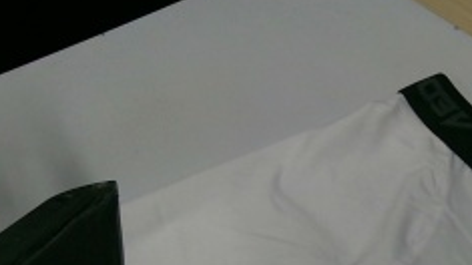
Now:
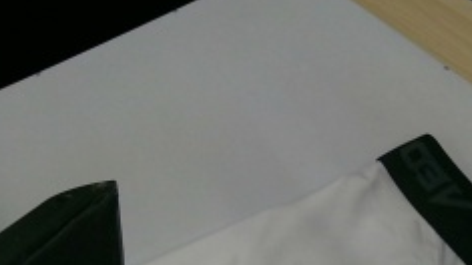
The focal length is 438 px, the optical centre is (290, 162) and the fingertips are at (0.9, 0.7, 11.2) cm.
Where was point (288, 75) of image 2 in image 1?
[318, 33]
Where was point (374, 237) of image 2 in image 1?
[396, 149]
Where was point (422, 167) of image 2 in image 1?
[436, 98]
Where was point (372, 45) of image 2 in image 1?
[393, 9]
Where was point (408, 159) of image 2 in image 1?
[424, 92]
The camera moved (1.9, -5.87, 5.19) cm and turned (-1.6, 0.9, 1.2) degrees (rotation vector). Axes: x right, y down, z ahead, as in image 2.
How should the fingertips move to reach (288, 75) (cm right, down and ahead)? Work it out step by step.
Same point in image 1: (318, 33)
Lens distortion: small
Without the rotation = (318, 33) rotated by (1.6, -0.9, -1.2) degrees = (308, 19)
Parallax in y = 19 - 75 = -56 px
Pixels from centre = 19 - 162 = -143 px
Depth = (focal length · move down - pixels from centre · move ahead) / parallax = (438 · (-5.87) - (-143) · 5.19) / (-56) = (-2571.06 - (-742.17)) / (-56) = -1828.89 / (-56) = 32.7 cm
Right of the camera = (x - centre x) · depth / focal length = (288 - 290) · 32.7 / 438 = -0.1 cm
Down from the camera = (y - centre y) · depth / focal length = (75 - 162) · 32.7 / 438 = -6.5 cm
From the fingertips = (right, down, depth) - fingertips = (-0.1, -6.5, 32.7) - (0.9, 0.7, 11.2) = (-1.0, -7.2, 21.5) cm
Between the fingers? no
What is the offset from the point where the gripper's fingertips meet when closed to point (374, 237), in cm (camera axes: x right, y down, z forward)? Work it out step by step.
Same point in image 1: (396, 149)
Lens distortion: small
Without the rotation = (396, 149) rotated by (1.6, -0.9, -1.2) degrees = (388, 135)
Parallax in y = 135 - 237 = -102 px
Pixels from centre = 135 - 162 = -27 px
Depth = (focal length · move down - pixels from centre · move ahead) / parallax = (438 · (-5.87) - (-27) · 5.19) / (-102) = (-2571.06 - (-140.13)) / (-102) = -2430.93 / (-102) = 23.8 cm
Right of the camera = (x - centre x) · depth / focal length = (374 - 290) · 23.8 / 438 = 4.6 cm
Down from the camera = (y - centre y) · depth / focal length = (237 - 162) · 23.8 / 438 = 4.1 cm
From the fingertips = (right, down, depth) - fingertips = (4.6, 4.1, 23.8) - (0.9, 0.7, 11.2) = (3.7, 3.4, 12.6) cm
Between the fingers? no
